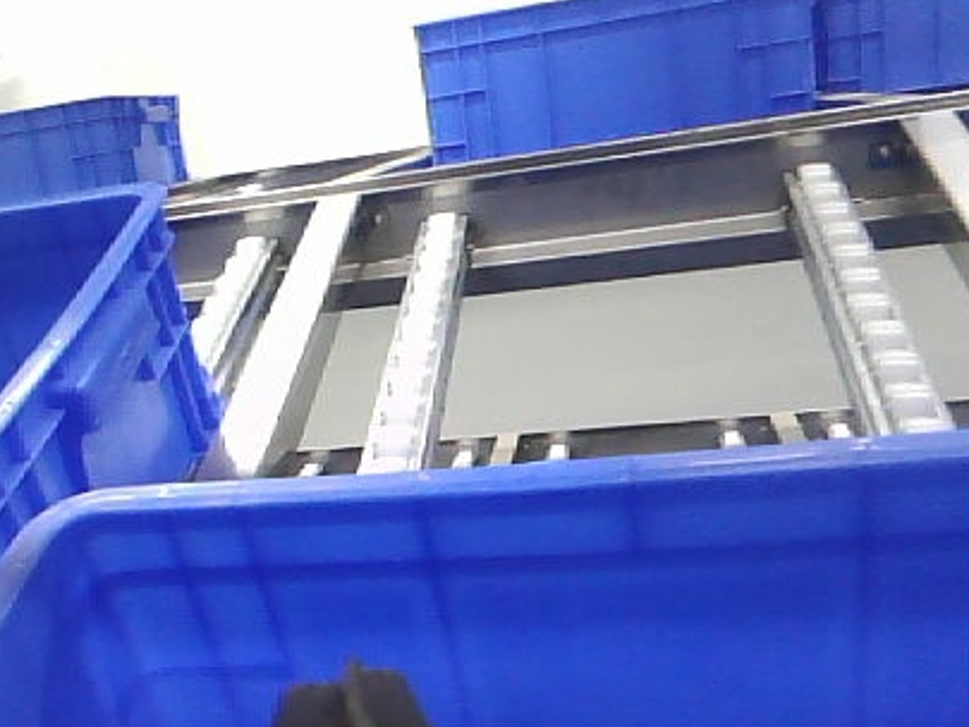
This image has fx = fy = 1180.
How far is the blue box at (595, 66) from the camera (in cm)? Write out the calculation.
Actual size ≈ 42.2 cm
Edges: (427, 93), (813, 32)
Size in pixels = sqrt((813 - 427)^2 + (93 - 32)^2) = 391 px
Depth = focal length * actual size / size in pixels = 1180 * 42.2 / 391 = 127.4 cm
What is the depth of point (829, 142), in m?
0.97
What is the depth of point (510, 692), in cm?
44.3
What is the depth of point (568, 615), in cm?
41.6
